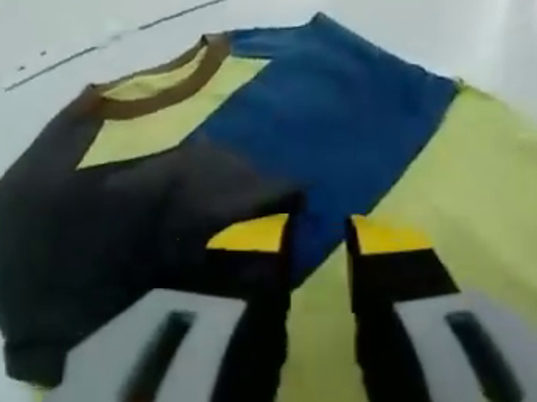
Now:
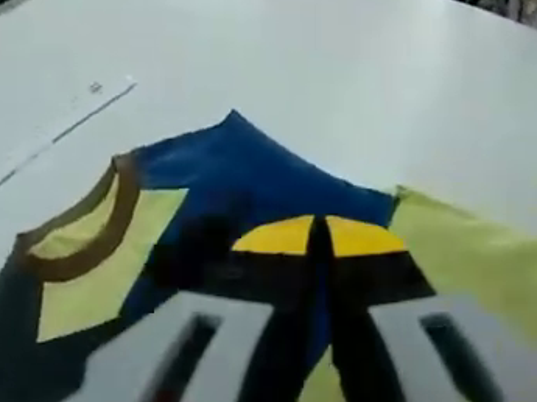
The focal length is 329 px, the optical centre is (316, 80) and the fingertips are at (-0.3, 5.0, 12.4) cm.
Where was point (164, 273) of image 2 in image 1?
[232, 117]
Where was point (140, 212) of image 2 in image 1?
[222, 72]
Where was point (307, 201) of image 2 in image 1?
[381, 79]
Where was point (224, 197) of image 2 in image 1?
[304, 67]
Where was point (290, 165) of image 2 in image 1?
[372, 52]
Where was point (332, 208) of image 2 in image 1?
[402, 87]
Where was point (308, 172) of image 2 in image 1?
[389, 58]
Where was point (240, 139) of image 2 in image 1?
[325, 31]
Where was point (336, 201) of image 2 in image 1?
[408, 83]
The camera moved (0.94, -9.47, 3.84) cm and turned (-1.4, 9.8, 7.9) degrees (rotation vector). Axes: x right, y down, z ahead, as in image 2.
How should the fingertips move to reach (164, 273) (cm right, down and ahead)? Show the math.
In image 1: (232, 117)
Lens distortion: too large to triangulate
Depth by eye: about 16.6 cm
Right of the camera: about -9.6 cm
Down from the camera: about 12.2 cm
From the fingertips = (right, down, depth) - fingertips = (-9.6, 12.2, 16.6) - (-0.3, 5.0, 12.4) = (-9.3, 7.2, 4.2) cm
Between the fingers? no
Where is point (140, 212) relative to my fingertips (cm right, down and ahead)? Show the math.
In image 1: (222, 72)
Lens distortion: too large to triangulate
Depth by eye: about 20.0 cm
Right of the camera: about -12.7 cm
Down from the camera: about 9.6 cm
From the fingertips = (right, down, depth) - fingertips = (-12.7, 9.6, 20.0) - (-0.3, 5.0, 12.4) = (-12.4, 4.6, 7.6) cm
Between the fingers? no
